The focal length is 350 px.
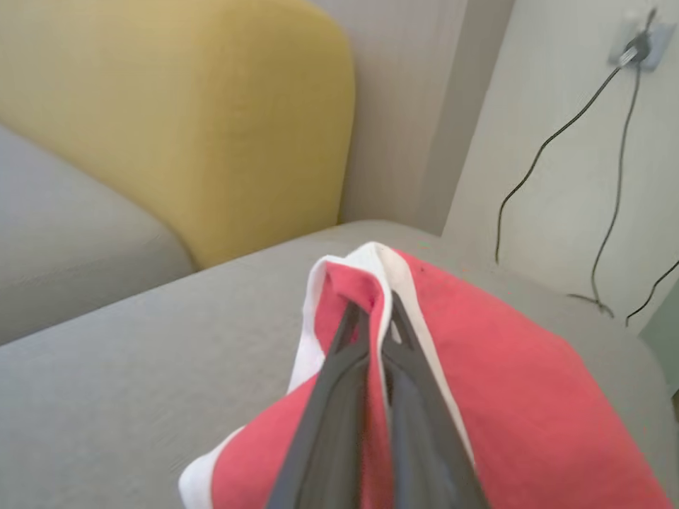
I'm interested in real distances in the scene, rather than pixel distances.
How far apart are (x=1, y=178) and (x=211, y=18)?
476 mm

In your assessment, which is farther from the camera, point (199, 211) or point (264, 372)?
point (199, 211)

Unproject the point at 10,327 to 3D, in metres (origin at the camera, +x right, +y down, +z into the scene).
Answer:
(-0.362, 0.081, 0.395)

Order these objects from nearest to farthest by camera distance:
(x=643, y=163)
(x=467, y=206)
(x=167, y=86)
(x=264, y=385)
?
(x=264, y=385), (x=167, y=86), (x=643, y=163), (x=467, y=206)

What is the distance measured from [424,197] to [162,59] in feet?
1.55

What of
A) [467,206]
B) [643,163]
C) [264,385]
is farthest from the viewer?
[467,206]

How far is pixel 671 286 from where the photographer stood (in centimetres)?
58.7

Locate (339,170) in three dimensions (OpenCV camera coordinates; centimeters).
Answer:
(0.2, -17.2, 71.8)

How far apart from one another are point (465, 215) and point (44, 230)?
2.524ft

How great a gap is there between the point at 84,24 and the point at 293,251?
0.52 m

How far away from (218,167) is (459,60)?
0.43 meters

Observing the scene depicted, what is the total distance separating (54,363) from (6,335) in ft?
0.61

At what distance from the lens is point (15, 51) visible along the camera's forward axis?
2.519 ft

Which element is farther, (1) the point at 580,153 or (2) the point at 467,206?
(2) the point at 467,206

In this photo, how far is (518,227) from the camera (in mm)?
738

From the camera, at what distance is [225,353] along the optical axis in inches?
11.65

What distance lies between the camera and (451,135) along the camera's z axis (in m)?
0.67

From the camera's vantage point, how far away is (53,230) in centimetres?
49.9

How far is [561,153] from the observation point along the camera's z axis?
653 mm

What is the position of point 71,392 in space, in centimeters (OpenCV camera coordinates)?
(-18.8, 9.7, 24.9)

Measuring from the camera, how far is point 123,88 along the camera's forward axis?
0.55 m

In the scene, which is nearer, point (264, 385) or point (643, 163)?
point (264, 385)

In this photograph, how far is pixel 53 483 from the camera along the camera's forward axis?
19.0 cm
